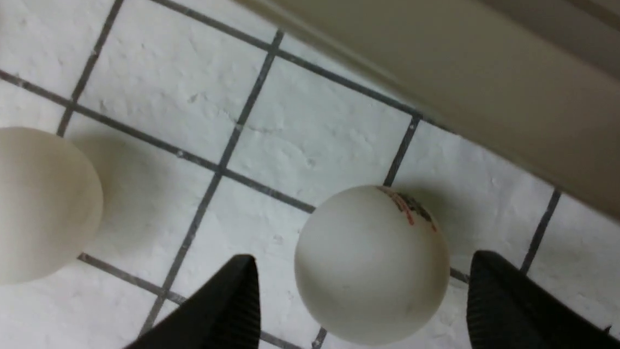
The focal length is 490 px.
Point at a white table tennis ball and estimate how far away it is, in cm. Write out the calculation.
Pixel: (372, 252)
Edge pixels: (315, 210), (426, 321)
Size in the image = sqrt((426 - 315)^2 + (321 - 210)^2) = 157 px
True size ≈ 3.7 cm
Distance = focal length * true size / size in the image = 490 * 3.7 / 157 = 11.5 cm
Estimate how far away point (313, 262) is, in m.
0.116
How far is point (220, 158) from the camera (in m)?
0.147
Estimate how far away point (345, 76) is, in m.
0.148
